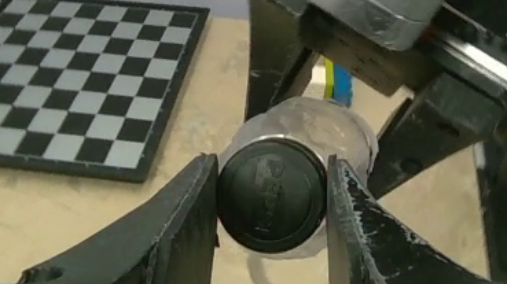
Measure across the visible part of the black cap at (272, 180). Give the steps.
True size ≈ 2.9 cm
Opposite edges: (272, 139), (272, 253)
Apparent size = 253 - 139 = 114 px
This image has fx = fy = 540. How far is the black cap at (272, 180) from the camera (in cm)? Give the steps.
Depth = focal length × true size / apparent size = 540 × 2.9 / 114 = 13.7 cm
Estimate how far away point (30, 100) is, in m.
0.655
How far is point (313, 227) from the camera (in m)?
0.138
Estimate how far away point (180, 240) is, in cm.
9.9
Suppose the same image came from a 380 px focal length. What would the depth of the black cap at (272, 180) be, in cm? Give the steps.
Depth = focal length × true size / apparent size = 380 × 2.9 / 114 = 9.7 cm
